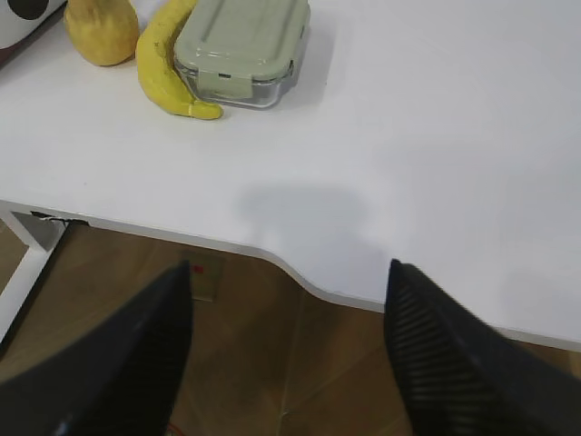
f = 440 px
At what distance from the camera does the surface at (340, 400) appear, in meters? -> about 1.087 meters
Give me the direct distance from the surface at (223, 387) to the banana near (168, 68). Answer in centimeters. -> about 90.4 centimeters
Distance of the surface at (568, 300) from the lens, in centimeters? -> about 32.5 centimeters
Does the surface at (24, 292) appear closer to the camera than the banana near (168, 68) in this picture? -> nope
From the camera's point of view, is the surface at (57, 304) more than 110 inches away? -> nope
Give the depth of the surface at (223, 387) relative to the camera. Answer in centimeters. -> about 109.3 centimeters
